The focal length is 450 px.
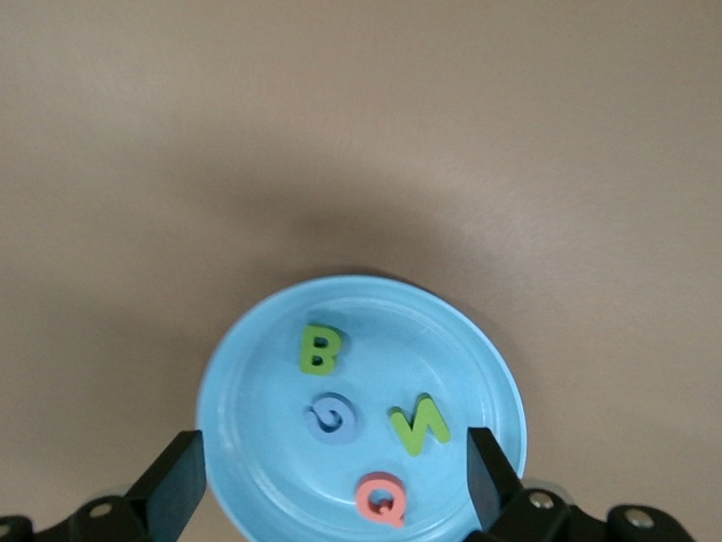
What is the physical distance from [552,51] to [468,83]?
0.159 feet

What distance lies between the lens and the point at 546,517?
97 millimetres

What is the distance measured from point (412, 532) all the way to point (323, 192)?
219mm

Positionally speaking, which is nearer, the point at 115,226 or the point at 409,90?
the point at 409,90

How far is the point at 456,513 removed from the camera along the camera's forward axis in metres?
0.270

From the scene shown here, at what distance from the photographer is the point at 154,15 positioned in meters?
0.270

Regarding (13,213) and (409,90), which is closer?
(409,90)

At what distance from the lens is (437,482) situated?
0.898 ft

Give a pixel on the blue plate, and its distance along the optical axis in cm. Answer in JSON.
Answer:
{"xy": [260, 387], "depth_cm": 28.1}

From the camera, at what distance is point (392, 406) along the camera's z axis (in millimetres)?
276

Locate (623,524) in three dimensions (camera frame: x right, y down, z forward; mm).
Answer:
(56, 54, 93)

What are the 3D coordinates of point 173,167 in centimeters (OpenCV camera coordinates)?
(-11.8, -6.5, 28.0)

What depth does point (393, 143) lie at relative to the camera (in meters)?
0.262

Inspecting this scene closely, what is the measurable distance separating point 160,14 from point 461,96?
0.188 metres

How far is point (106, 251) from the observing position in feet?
0.957

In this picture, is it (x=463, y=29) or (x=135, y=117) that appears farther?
(x=135, y=117)

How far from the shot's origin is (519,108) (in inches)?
9.88

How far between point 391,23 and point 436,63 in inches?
1.36
